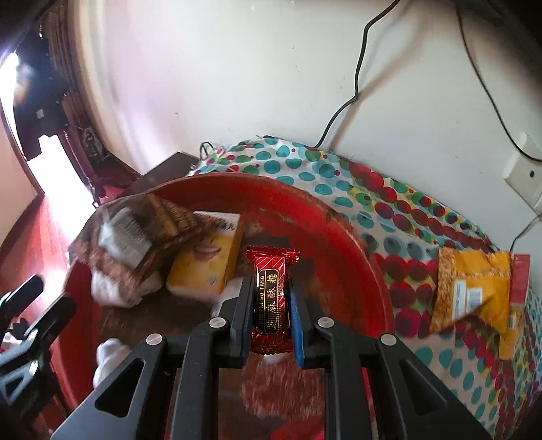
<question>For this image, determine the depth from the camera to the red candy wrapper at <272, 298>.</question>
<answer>About 0.101 meters.</answer>
